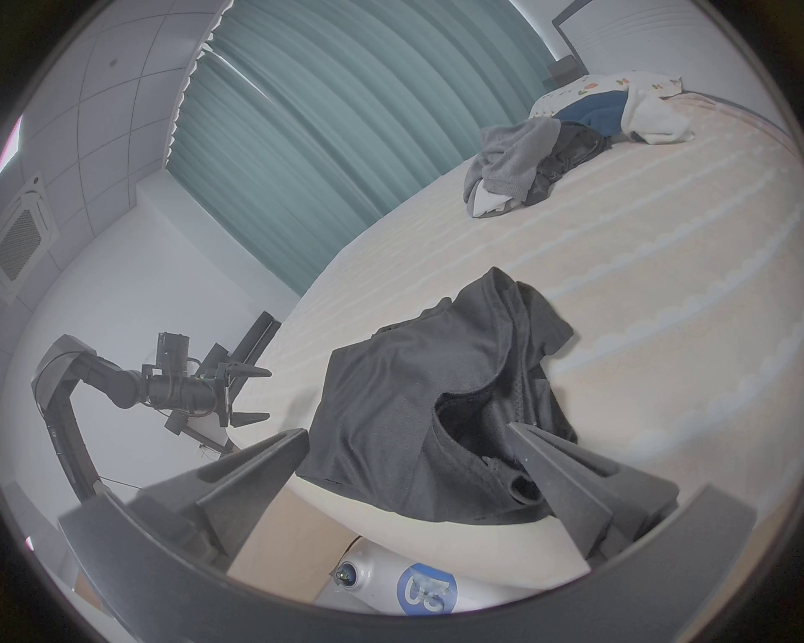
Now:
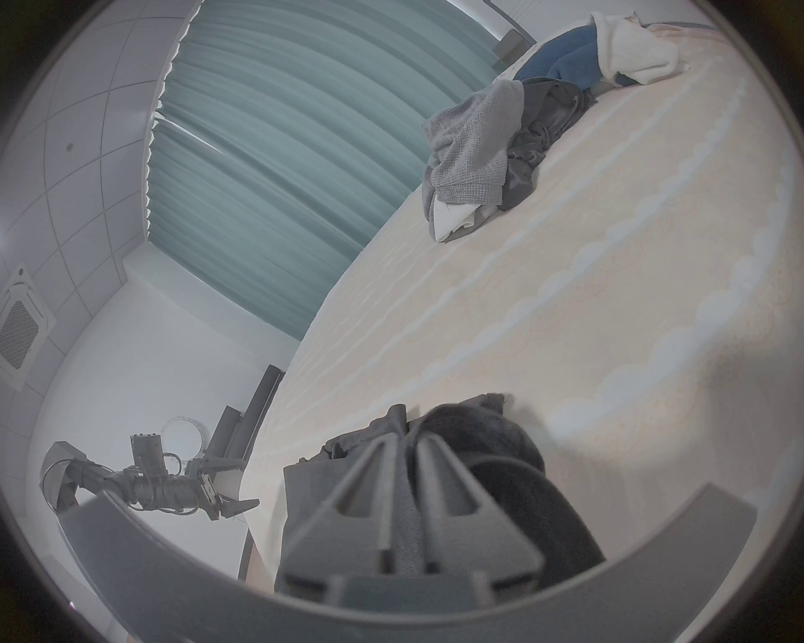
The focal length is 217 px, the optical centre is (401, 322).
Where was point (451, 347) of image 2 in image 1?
[481, 272]
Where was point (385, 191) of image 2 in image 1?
[416, 169]
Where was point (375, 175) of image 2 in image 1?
[410, 152]
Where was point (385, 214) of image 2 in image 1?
[410, 190]
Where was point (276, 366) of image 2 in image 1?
[270, 314]
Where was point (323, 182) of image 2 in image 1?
[360, 146]
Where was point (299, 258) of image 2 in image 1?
[317, 213]
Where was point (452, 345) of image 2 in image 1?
[482, 271]
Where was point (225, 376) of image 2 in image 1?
[219, 314]
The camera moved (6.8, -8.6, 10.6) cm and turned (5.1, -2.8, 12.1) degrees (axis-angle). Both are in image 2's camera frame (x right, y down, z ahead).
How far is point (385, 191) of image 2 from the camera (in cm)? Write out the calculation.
Match in image 1: (416, 169)
Lens distortion: too large to triangulate
Estimated depth ≈ 135.1 cm
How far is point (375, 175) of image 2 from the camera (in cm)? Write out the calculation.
Match in image 1: (410, 152)
Lens distortion: too large to triangulate
Estimated depth ≈ 127.7 cm
